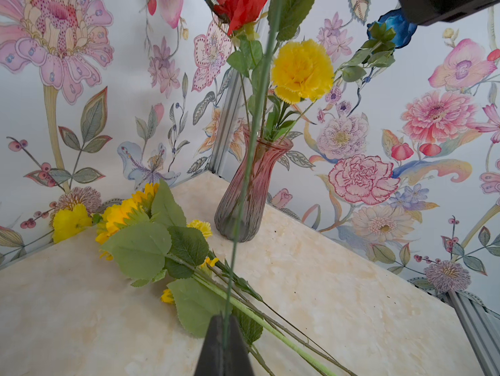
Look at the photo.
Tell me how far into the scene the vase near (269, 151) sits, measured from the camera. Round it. 40 centimeters.
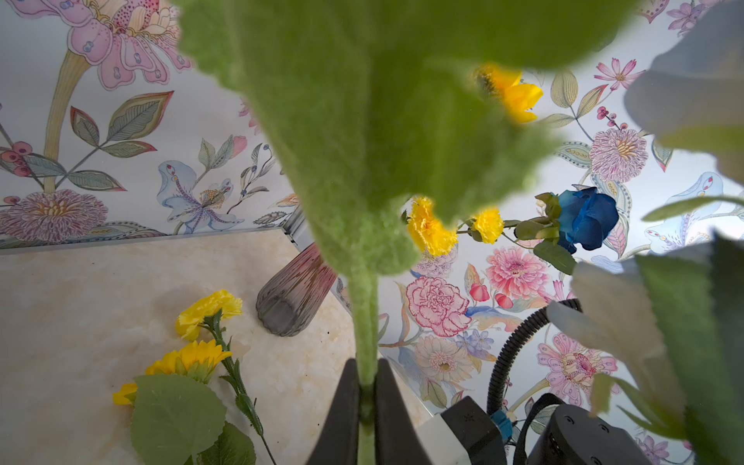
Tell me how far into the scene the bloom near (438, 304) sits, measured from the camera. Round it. 65 centimeters.
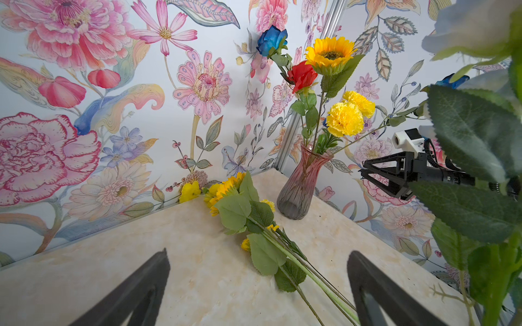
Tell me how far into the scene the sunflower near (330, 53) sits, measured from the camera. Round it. 34 centimeters.
